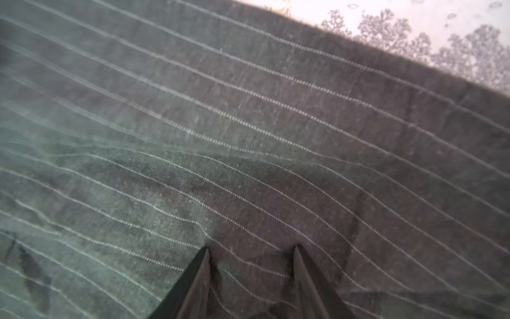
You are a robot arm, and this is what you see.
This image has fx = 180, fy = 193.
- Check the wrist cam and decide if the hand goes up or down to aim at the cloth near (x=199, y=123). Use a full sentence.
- To be aimed dead at the cloth near (x=199, y=123), I should move in my camera view up.
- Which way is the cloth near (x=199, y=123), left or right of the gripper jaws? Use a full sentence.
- For alignment with the cloth near (x=199, y=123), the direction of travel is left.
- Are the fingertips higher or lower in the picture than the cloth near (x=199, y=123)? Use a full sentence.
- The fingertips are lower in the picture.
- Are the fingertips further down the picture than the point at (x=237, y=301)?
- No.
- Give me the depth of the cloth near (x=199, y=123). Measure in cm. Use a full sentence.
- From where the picture was taken, the cloth near (x=199, y=123) is about 10.1 cm away.
